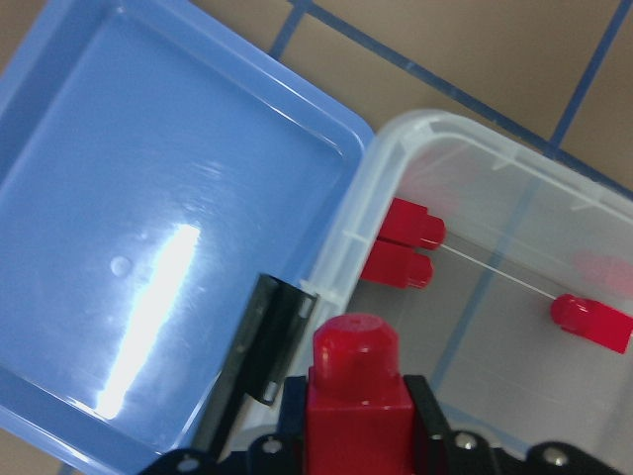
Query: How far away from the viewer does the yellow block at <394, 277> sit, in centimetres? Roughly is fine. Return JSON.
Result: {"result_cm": null}
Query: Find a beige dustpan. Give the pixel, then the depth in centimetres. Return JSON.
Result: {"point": null, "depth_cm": null}
